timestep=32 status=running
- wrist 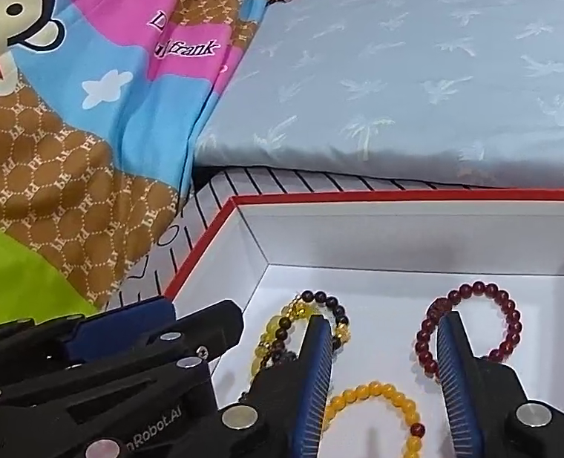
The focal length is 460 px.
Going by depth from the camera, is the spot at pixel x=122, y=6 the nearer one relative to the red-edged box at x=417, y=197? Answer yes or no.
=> No.
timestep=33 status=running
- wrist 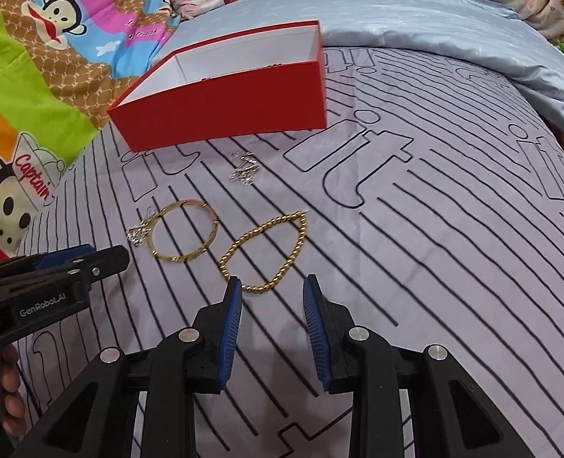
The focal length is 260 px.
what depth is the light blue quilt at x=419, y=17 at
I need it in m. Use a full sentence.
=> The z-distance from the camera to the light blue quilt at x=419, y=17 is 0.35m.
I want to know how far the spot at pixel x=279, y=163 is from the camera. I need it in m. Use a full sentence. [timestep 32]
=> In camera coordinates, the spot at pixel x=279, y=163 has a depth of 0.40m.
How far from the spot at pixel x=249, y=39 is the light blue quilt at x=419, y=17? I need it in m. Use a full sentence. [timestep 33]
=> Between the light blue quilt at x=419, y=17 and the spot at pixel x=249, y=39, the distance is 0.37m.
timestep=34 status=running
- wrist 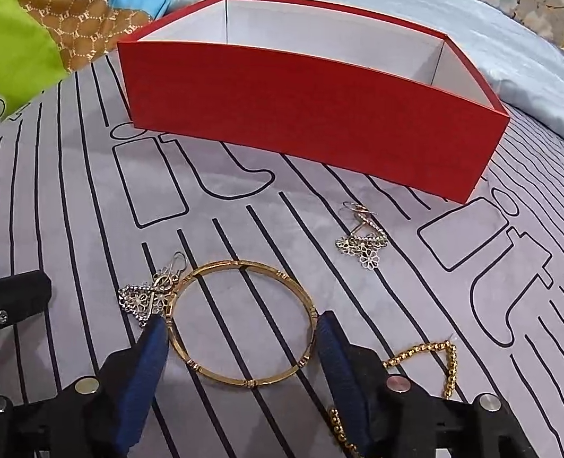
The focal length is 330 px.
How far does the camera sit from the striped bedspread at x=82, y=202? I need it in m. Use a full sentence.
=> Seen from the camera, the striped bedspread at x=82, y=202 lies at a depth of 0.16m.
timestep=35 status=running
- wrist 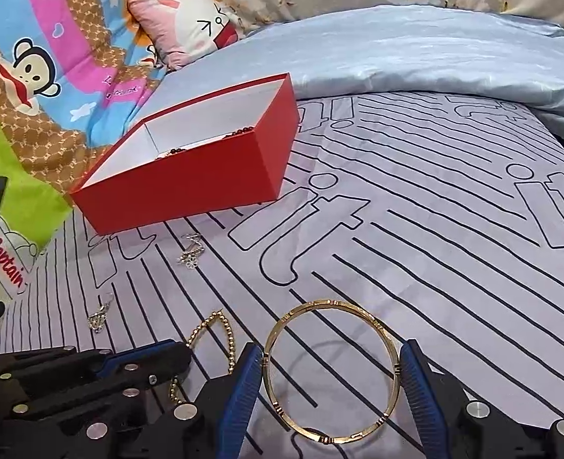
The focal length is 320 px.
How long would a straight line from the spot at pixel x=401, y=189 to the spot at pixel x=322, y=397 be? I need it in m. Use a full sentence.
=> distance from the spot at pixel x=401, y=189 to the spot at pixel x=322, y=397 is roughly 0.17m
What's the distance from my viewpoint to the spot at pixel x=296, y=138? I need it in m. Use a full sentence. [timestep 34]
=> The distance from the camera to the spot at pixel x=296, y=138 is 0.18m.
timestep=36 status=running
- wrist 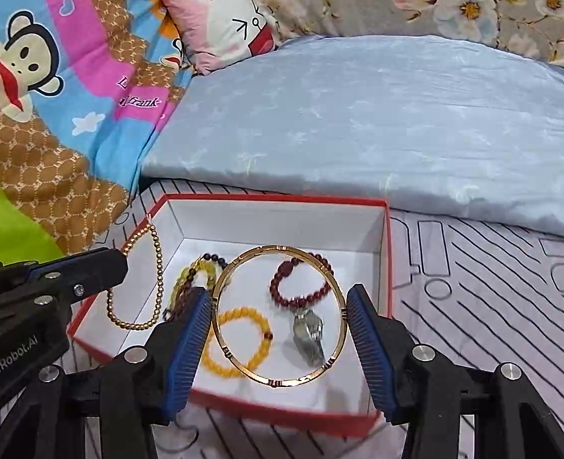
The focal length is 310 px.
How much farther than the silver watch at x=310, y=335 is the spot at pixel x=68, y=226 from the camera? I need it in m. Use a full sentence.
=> From the viewpoint, the spot at pixel x=68, y=226 is farther than the silver watch at x=310, y=335 by approximately 0.17m.
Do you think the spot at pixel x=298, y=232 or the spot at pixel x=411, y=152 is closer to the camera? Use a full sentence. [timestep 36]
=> Between the spot at pixel x=411, y=152 and the spot at pixel x=298, y=232, the nearer to the camera turns out to be the spot at pixel x=298, y=232.
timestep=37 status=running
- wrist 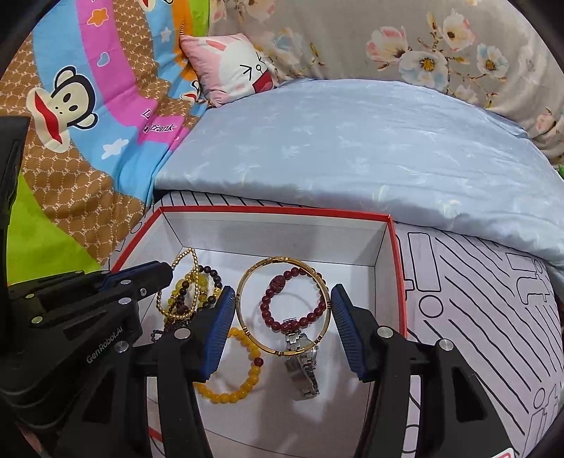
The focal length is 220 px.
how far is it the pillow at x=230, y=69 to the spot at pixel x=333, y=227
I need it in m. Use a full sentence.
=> The Euclidean distance from the pillow at x=230, y=69 to the spot at pixel x=333, y=227 measures 0.77m.
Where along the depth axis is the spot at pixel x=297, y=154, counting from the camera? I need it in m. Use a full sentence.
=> From the viewpoint of this photo, the spot at pixel x=297, y=154 is 0.30m away.
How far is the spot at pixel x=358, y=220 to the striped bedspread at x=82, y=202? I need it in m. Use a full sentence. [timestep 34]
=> The Euclidean distance from the spot at pixel x=358, y=220 to the striped bedspread at x=82, y=202 measures 0.15m.
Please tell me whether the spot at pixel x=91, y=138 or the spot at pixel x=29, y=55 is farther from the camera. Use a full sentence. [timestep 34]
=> Between the spot at pixel x=91, y=138 and the spot at pixel x=29, y=55, the one lying at greater depth is the spot at pixel x=29, y=55.
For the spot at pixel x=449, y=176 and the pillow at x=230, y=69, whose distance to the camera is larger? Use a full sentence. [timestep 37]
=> Of the two, the spot at pixel x=449, y=176 and the pillow at x=230, y=69, the farther is the pillow at x=230, y=69.
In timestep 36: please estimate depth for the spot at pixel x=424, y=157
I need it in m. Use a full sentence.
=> Relative to the camera, the spot at pixel x=424, y=157 sits at a depth of 0.35m.
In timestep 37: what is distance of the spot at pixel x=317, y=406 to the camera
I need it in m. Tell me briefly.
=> The spot at pixel x=317, y=406 is at a depth of 0.12m.
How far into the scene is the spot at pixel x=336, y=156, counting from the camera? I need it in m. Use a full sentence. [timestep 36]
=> The camera is separated from the spot at pixel x=336, y=156 by 0.38m.
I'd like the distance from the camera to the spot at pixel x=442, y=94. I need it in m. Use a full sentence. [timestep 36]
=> The photo places the spot at pixel x=442, y=94 at a depth of 0.50m.
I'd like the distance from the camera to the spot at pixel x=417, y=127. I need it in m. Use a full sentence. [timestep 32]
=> The spot at pixel x=417, y=127 has a depth from the camera of 0.34m.
